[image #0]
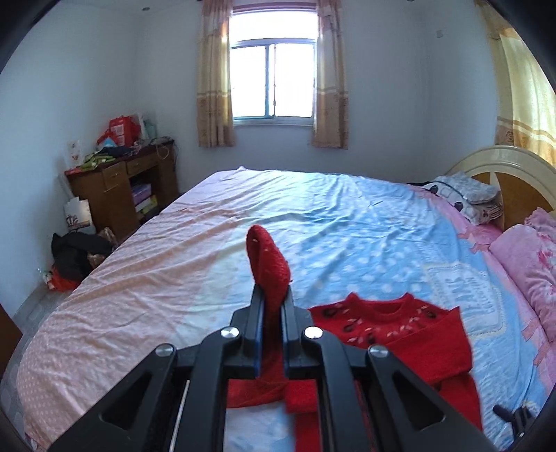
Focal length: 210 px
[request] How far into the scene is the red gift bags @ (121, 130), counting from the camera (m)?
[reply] roughly 1.54 m
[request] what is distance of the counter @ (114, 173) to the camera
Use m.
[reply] roughly 1.31 m
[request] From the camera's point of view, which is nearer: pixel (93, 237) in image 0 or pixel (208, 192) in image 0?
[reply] pixel (208, 192) in image 0
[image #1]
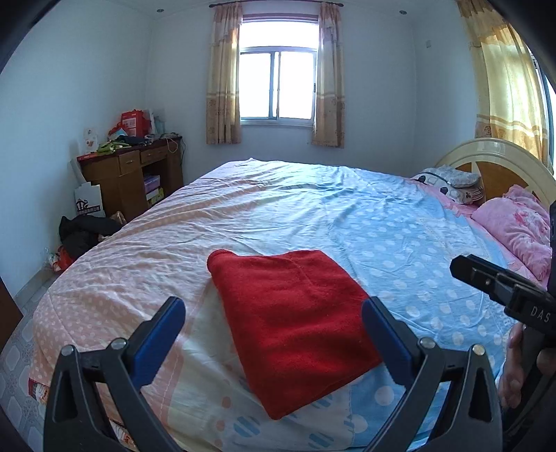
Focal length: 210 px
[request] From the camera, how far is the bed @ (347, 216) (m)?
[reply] roughly 0.65 m
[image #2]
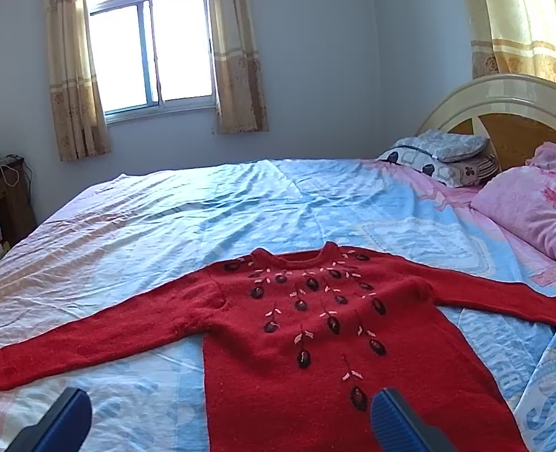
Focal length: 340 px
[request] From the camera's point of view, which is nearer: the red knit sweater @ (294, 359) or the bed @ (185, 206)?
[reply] the red knit sweater
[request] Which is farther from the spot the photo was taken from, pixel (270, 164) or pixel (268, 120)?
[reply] pixel (268, 120)
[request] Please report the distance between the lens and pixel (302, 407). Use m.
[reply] roughly 0.32 m
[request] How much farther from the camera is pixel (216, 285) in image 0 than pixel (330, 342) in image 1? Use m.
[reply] 0.26 m
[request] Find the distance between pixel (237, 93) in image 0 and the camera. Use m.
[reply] roughly 1.85 m
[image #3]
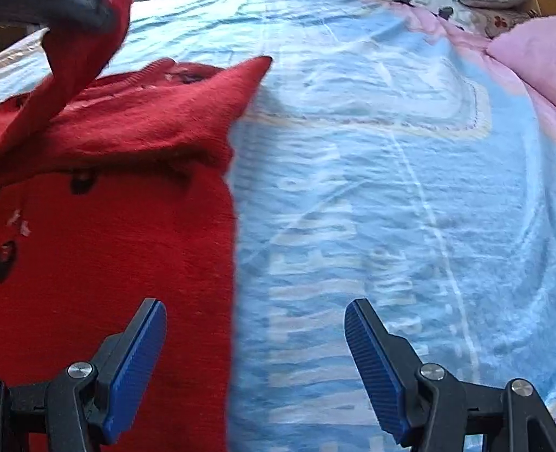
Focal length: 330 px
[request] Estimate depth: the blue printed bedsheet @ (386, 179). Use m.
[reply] roughly 0.21 m
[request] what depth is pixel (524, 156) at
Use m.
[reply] roughly 0.24 m
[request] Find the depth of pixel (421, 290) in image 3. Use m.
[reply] roughly 0.15 m
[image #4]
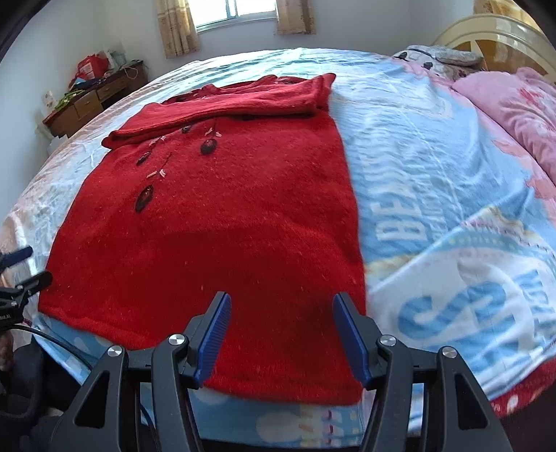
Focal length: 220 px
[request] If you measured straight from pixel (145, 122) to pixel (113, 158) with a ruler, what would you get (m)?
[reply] roughly 0.09 m
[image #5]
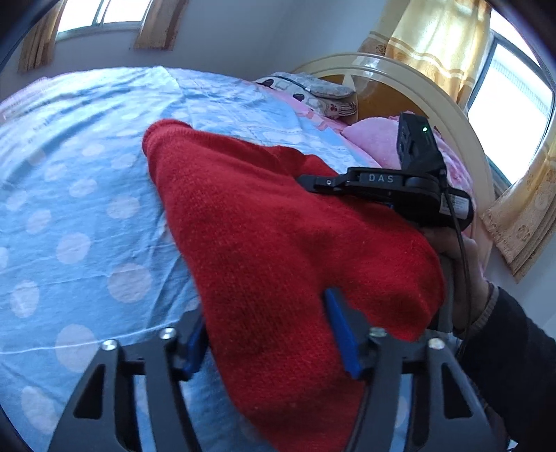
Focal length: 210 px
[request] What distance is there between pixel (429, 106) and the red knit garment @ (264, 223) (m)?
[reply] roughly 1.17 m
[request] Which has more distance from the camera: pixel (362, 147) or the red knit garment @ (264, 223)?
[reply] pixel (362, 147)
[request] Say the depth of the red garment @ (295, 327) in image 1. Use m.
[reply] roughly 0.23 m
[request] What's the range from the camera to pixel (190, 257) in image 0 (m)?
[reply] roughly 0.55 m
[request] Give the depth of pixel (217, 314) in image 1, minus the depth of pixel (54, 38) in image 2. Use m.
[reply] -1.47 m
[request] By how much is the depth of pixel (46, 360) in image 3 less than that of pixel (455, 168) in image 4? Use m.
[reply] 0.07 m
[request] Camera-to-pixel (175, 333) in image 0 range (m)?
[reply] roughly 0.35 m
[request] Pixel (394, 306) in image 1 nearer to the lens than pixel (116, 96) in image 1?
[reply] yes
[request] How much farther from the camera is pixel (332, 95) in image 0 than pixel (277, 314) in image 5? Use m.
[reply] 1.51 m
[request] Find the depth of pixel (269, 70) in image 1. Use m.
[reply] roughly 1.88 m
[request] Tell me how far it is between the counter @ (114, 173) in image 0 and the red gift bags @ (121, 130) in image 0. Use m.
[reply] roughly 0.66 m
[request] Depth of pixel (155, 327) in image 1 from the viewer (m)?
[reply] roughly 0.08 m
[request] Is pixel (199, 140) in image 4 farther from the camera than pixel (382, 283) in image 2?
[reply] no
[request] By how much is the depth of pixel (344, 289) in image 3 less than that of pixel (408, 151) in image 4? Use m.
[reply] 0.05 m
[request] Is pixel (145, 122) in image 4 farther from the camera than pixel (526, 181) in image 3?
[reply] yes
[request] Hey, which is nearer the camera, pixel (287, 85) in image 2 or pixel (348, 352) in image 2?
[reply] pixel (348, 352) in image 2
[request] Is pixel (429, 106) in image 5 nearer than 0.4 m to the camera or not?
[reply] no
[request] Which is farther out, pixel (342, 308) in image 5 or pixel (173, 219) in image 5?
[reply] pixel (173, 219) in image 5
